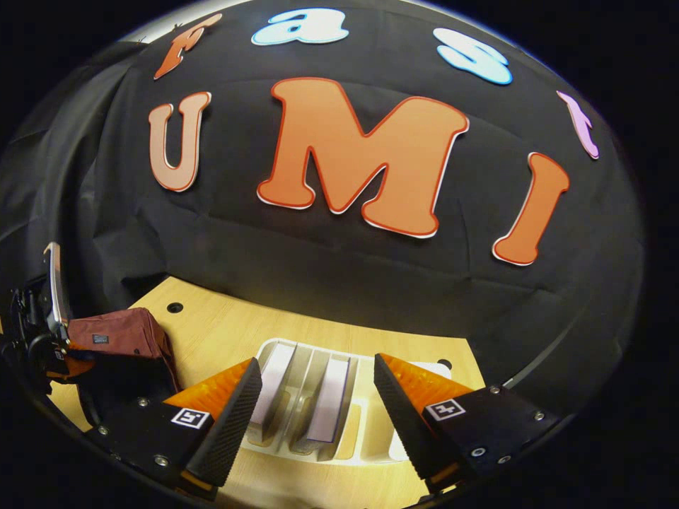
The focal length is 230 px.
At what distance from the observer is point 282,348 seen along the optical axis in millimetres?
329

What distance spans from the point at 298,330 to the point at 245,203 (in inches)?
16.31

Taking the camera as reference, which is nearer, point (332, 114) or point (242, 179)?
point (332, 114)

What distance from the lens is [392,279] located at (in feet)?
1.616

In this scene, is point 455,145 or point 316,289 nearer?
point 455,145

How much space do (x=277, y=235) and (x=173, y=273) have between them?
1.605ft

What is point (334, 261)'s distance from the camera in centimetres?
48.6

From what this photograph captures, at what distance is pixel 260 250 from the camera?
1.637ft

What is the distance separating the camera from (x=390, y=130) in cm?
31.5

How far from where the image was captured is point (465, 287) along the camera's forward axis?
1.557 ft

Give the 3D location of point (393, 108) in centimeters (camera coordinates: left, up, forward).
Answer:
(-10.1, 27.6, 29.4)

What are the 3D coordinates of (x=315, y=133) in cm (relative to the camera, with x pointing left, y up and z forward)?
(3.4, 23.7, 33.3)

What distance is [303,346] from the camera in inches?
13.10

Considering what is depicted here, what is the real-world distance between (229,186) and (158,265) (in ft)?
1.691

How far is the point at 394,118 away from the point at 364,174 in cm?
12.8

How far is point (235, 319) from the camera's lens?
57.4 centimetres

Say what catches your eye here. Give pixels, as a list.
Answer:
- schoolbag (119,332)
